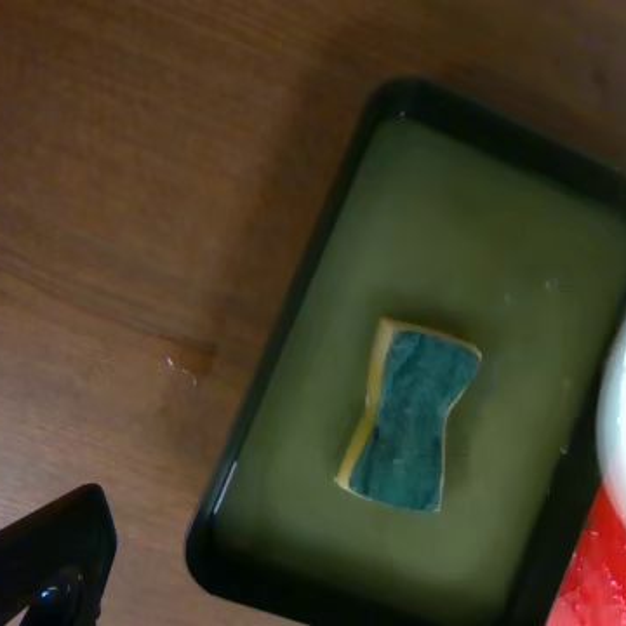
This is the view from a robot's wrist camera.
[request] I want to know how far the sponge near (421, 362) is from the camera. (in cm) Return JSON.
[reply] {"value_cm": 29.0}
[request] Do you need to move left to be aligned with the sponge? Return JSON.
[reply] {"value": false}
